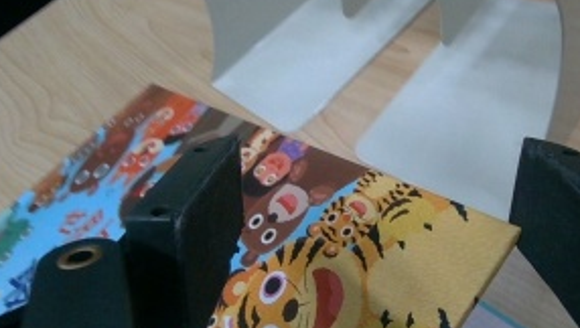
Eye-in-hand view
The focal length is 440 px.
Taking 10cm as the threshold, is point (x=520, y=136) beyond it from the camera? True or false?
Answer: true
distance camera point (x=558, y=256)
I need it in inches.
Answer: 3.1in
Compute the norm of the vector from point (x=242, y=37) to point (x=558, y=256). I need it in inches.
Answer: 9.8in
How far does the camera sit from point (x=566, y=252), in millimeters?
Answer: 76mm
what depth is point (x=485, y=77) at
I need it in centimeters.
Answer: 21.3cm
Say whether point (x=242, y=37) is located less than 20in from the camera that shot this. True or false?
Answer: true
